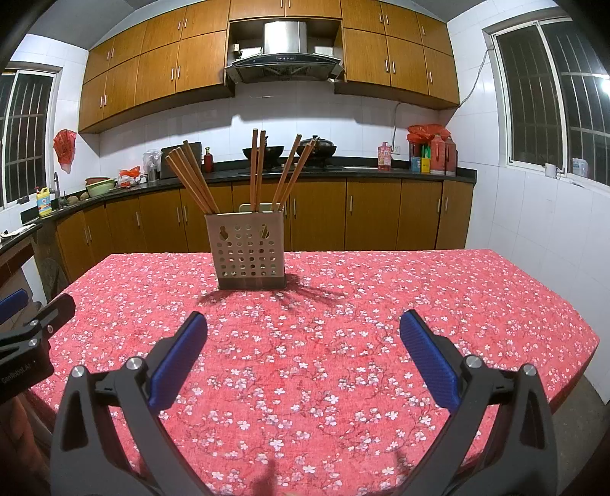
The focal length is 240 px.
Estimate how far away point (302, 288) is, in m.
0.426
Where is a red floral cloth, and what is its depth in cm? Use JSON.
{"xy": [304, 377], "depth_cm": 24.0}
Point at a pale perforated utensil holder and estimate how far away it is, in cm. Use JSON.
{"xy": [246, 242], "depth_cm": 38.9}
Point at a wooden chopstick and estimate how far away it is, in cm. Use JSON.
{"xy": [282, 179], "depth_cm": 33.3}
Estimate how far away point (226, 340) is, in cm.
29.4
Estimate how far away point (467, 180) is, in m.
1.568
